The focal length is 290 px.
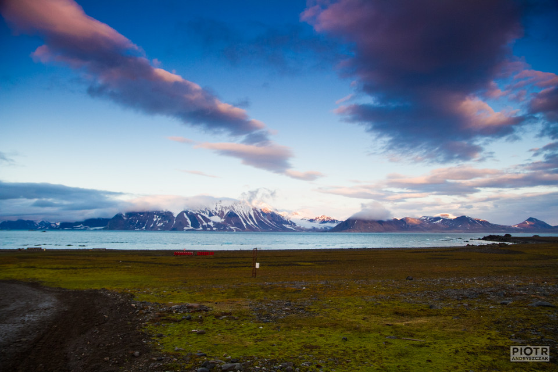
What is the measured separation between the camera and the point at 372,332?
12.9 metres

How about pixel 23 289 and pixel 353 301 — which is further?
pixel 23 289

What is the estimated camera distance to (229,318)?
51.5ft

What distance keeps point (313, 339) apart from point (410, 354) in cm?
371

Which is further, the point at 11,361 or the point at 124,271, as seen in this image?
the point at 124,271

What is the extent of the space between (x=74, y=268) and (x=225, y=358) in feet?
152

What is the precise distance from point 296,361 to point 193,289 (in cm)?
1823

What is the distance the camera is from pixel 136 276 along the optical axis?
3619 centimetres

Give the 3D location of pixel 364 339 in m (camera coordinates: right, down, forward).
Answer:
(3.50, 6.28, 11.96)

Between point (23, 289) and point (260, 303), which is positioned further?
point (23, 289)

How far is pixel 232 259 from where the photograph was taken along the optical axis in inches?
2564

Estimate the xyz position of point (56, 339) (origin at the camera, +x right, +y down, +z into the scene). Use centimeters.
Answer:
(-1011, 699, 1331)

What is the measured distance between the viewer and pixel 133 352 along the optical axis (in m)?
11.2

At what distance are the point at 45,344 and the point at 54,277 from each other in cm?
2879

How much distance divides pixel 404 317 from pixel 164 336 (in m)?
11.8

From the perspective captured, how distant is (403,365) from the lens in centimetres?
947

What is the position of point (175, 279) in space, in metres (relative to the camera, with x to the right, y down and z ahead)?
(-11.75, 10.63, 33.16)

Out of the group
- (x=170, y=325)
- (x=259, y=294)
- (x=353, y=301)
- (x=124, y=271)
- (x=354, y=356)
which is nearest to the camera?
(x=354, y=356)

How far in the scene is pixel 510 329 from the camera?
40.5 ft

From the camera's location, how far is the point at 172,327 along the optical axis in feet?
47.2

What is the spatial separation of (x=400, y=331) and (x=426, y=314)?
374cm

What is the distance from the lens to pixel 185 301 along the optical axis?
20.4 metres

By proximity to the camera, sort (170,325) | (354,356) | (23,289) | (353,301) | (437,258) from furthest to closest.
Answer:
(437,258) > (23,289) > (353,301) > (170,325) > (354,356)
